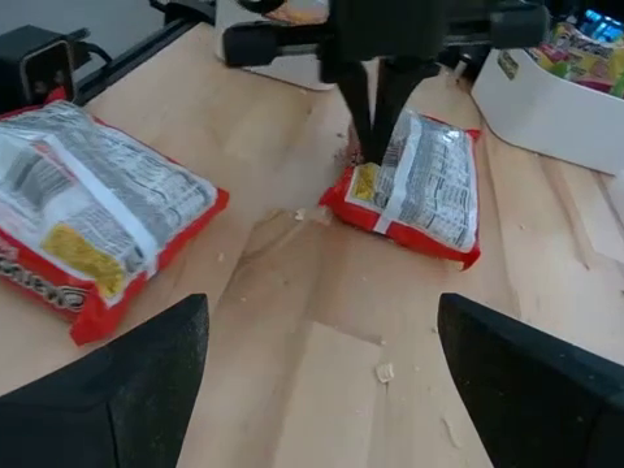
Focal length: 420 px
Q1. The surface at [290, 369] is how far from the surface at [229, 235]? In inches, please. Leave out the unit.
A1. 3.6

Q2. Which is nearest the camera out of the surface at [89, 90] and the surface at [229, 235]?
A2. surface at [229, 235]

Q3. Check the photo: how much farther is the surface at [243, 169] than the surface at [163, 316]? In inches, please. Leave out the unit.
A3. 8.5

